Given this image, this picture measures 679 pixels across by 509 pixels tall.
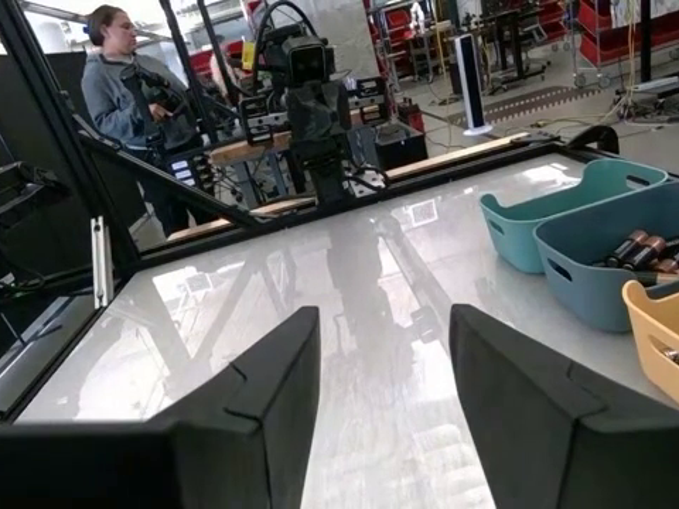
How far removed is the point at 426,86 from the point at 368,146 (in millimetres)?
3264

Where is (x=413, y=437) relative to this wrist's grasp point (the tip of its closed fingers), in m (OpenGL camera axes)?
(0.036, -0.099, -0.182)

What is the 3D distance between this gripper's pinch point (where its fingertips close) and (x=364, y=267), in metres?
0.431

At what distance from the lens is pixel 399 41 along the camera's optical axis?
5.055 m

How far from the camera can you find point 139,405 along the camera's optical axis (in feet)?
1.341

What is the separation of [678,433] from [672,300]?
29.8 cm

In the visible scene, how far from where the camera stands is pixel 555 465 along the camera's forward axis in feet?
0.208

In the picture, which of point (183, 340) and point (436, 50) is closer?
point (183, 340)

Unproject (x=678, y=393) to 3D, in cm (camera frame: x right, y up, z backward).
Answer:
(18.4, -7.6, -24.5)

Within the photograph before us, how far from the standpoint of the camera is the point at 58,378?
19.74 inches

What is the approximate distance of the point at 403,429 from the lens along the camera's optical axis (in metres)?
0.300

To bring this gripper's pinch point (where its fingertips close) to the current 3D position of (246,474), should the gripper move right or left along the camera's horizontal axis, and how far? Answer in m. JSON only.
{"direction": "left", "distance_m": 0.022}

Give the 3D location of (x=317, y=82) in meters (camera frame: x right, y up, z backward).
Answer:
(-0.027, 0.213, -0.567)

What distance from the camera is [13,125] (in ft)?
10.582

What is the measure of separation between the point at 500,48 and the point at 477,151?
5009 mm

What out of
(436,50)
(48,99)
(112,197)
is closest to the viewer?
(48,99)

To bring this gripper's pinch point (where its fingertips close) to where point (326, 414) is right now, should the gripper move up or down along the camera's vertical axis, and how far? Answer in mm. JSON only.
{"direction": "down", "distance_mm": 98}

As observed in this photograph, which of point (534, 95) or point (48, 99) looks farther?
point (534, 95)

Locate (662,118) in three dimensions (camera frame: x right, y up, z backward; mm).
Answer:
(2453, 1035, -3417)

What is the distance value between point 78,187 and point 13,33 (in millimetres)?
222

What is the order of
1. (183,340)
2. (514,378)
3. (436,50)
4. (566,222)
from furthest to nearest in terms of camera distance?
(436,50) → (183,340) → (566,222) → (514,378)

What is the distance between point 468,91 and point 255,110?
4399 mm

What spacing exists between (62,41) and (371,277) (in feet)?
12.371

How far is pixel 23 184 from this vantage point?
2.738ft

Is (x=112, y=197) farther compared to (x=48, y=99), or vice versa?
(x=112, y=197)

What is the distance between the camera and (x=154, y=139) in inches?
87.22

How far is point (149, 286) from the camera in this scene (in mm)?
697
